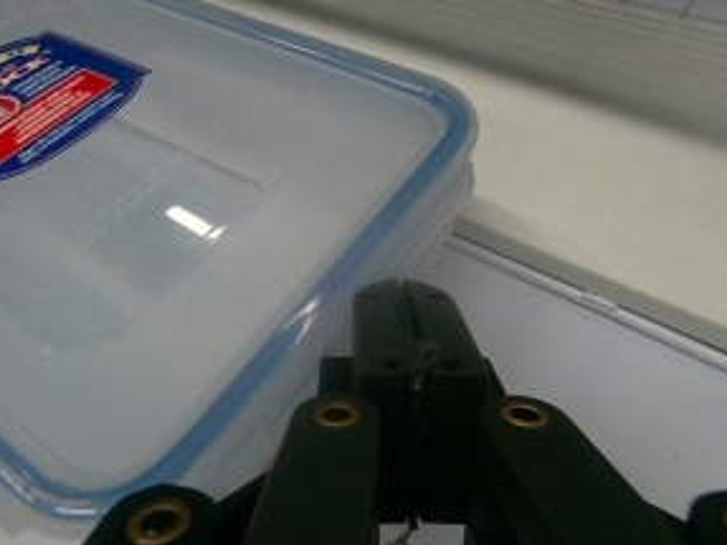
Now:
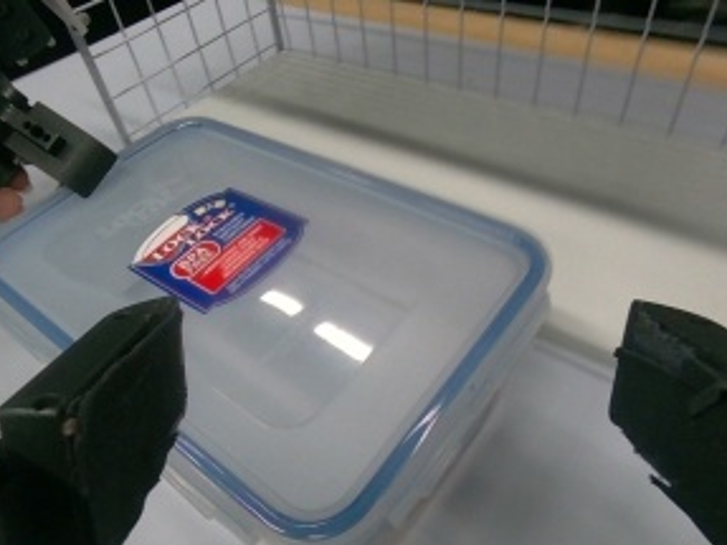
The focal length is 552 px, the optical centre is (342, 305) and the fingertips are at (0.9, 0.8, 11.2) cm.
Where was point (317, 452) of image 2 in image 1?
[123, 382]
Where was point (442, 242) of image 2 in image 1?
[332, 95]
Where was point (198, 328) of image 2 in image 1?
out of view
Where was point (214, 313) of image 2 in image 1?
out of view
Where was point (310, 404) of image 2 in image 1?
[121, 310]
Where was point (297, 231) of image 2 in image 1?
[132, 84]
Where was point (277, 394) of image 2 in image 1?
[73, 298]
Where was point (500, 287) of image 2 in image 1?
[405, 153]
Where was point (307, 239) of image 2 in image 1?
[144, 93]
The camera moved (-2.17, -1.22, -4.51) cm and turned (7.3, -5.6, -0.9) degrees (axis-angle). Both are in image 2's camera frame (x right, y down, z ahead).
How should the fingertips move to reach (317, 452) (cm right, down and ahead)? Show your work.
In image 1: (123, 382)
Lens distortion: small
Without the rotation = (123, 382) rotated by (-7.3, 5.6, 0.9) degrees = (177, 449)
Shift in x = 177 - 317 = -140 px
Pixels from centre = 177 - 342 = -165 px
Depth = (focal length * move right - pixels from centre * move ahead) / shift = (552 * (-2.17) - (-165) * (-4.51)) / (-140) = (-1197.84 - 744.15) / (-140) = -1941.99 / (-140) = 13.9 cm
Right of the camera = (x - centre x) * depth / focal length = (317 - 342) * 13.9 / 552 = -0.6 cm
Down from the camera = (y - centre y) * depth / focal length = (452 - 305) * 13.9 / 552 = 3.7 cm
From the fingertips = (right, down, depth) - fingertips = (-0.6, 3.7, 13.9) - (0.9, 0.8, 11.2) = (-1.5, 2.9, 2.7) cm
Between the fingers? no
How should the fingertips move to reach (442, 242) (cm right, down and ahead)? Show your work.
In image 1: (332, 95)
Lens distortion: small
Without the rotation = (332, 95) rotated by (-7.3, 5.6, 0.9) degrees = (388, 172)
Shift in y = 172 - 242 = -70 px
Pixels from centre = 172 - 305 = -133 px
Depth = (focal length * move down - pixels from centre * move ahead) / shift = (552 * (-1.22) - (-133) * (-4.51)) / (-70) = (-673.44 - 599.83) / (-70) = -1273.27 / (-70) = 18.2 cm
Right of the camera = (x - centre x) * depth / focal length = (442 - 342) * 18.2 / 552 = 3.3 cm
Down from the camera = (y - centre y) * depth / focal length = (242 - 305) * 18.2 / 552 = -2.1 cm
From the fingertips = (right, down, depth) - fingertips = (3.3, -2.1, 18.2) - (0.9, 0.8, 11.2) = (2.4, -2.9, 7.0) cm
Between the fingers? no
